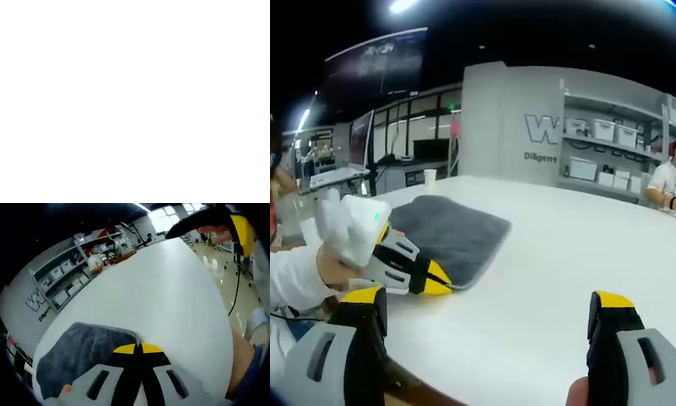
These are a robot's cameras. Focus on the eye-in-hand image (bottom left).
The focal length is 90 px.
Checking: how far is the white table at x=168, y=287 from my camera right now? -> Roughly 19.8 centimeters.
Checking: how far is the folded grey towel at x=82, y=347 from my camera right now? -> Roughly 14.5 centimeters.
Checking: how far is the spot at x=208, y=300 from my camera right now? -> Roughly 11.9 centimeters.
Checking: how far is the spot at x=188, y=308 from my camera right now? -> Roughly 13.1 centimeters.
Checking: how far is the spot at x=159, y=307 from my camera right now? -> Roughly 16.4 centimeters.
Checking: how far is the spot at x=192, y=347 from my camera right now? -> Roughly 8.5 centimeters.
